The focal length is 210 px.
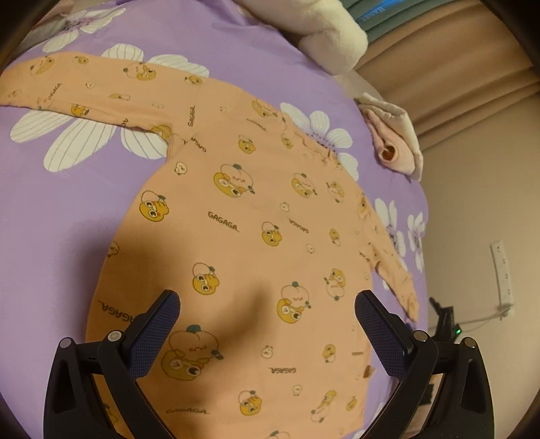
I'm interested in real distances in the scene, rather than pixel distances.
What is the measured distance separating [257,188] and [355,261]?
0.19 metres

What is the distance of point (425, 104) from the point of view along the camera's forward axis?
2.849ft

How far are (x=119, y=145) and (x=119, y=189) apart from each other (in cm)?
4.7

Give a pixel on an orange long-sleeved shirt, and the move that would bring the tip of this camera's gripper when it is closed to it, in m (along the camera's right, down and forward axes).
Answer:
(243, 243), offset (-0.024, -0.024, 0.061)

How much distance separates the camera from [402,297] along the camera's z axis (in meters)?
0.42

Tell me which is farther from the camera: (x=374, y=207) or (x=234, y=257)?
(x=374, y=207)

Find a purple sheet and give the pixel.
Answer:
(54, 216)

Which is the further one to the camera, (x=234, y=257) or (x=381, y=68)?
(x=381, y=68)

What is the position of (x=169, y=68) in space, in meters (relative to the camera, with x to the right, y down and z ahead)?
(-0.136, -0.221, 0.192)

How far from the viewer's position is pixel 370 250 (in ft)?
1.12

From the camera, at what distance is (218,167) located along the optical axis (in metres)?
0.20

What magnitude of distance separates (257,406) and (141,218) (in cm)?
19.0

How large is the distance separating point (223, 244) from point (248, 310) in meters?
0.06

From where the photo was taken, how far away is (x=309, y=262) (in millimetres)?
240

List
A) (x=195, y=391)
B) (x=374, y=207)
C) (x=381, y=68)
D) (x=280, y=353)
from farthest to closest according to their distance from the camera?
(x=381, y=68)
(x=374, y=207)
(x=280, y=353)
(x=195, y=391)

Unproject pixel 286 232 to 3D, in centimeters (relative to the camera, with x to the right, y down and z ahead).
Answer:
(1.8, 0.0, 22.9)

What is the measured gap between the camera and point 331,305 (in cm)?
24.1

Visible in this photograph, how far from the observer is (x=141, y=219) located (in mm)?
135

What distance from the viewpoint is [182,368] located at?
11.8cm
